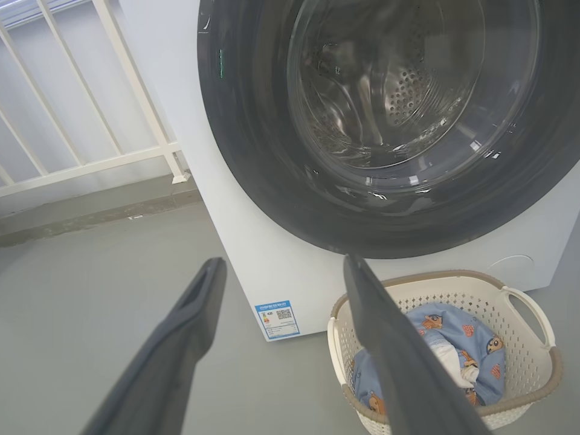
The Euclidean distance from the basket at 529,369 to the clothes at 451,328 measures 4.2 in.
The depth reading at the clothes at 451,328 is 18.5 in.
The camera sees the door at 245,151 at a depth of 13.7 in.
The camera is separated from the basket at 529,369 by 15.6 in.
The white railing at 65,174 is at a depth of 43.6 in.
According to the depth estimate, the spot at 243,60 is 12.0 in from the camera.
